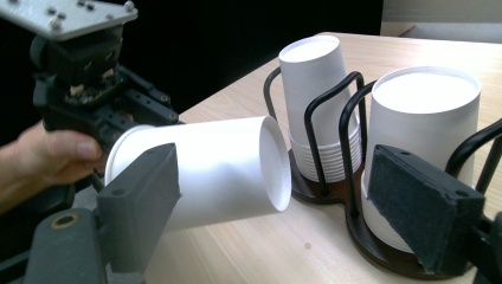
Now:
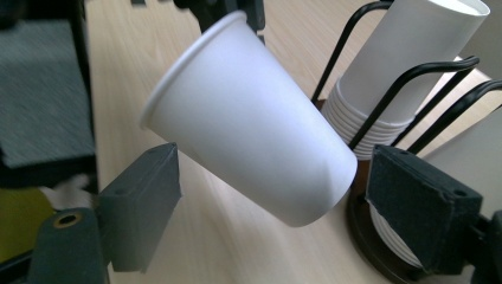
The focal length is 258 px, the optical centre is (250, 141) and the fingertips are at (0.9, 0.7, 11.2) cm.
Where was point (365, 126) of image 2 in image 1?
[314, 154]
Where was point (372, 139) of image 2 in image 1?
[328, 161]
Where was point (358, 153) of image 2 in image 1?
[328, 176]
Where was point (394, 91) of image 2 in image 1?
[309, 123]
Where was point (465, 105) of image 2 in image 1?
[347, 115]
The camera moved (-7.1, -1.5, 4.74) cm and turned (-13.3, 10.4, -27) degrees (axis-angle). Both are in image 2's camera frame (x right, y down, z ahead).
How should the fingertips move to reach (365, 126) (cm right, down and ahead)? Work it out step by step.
Same point in image 1: (314, 154)
Lens distortion: small
Without the rotation = (314, 154) rotated by (13.3, -10.4, 27) degrees = (269, 113)
Disparity in x = 269 - 365 = -96 px
Pixels from centre = 269 - 250 = 19 px
Depth = (focal length * move right - pixels from centre * move ahead) / disparity = (258 * (-7.1) - 19 * 4.74) / (-96) = (-1831.8 - 90.06) / (-96) = -1921.86 / (-96) = 20.0 cm
Right of the camera = (x - centre x) * depth / focal length = (365 - 250) * 20.0 / 258 = 8.9 cm
Down from the camera = (y - centre y) * depth / focal length = (126 - 141) * 20.0 / 258 = -1.2 cm
From the fingertips = (right, down, depth) - fingertips = (8.9, -1.2, 20.0) - (0.9, 0.7, 11.2) = (8.0, -1.9, 8.8) cm
Is that point where the fingertips would close? no
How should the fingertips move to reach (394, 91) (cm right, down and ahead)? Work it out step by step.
Same point in image 1: (309, 123)
Lens distortion: small
Without the rotation = (309, 123) rotated by (13.3, -10.4, 27) degrees = (279, 83)
Disparity in x = 279 - 394 = -115 px
Pixels from centre = 279 - 250 = 29 px
Depth = (focal length * move right - pixels from centre * move ahead) / disparity = (258 * (-7.1) - 29 * 4.74) / (-115) = (-1831.8 - 137.46) / (-115) = -1969.26 / (-115) = 17.1 cm
Right of the camera = (x - centre x) * depth / focal length = (394 - 250) * 17.1 / 258 = 9.5 cm
Down from the camera = (y - centre y) * depth / focal length = (91 - 141) * 17.1 / 258 = -3.3 cm
From the fingertips = (right, down, depth) - fingertips = (9.5, -3.3, 17.1) - (0.9, 0.7, 11.2) = (8.6, -4.0, 5.9) cm
Is that point where the fingertips would close? no
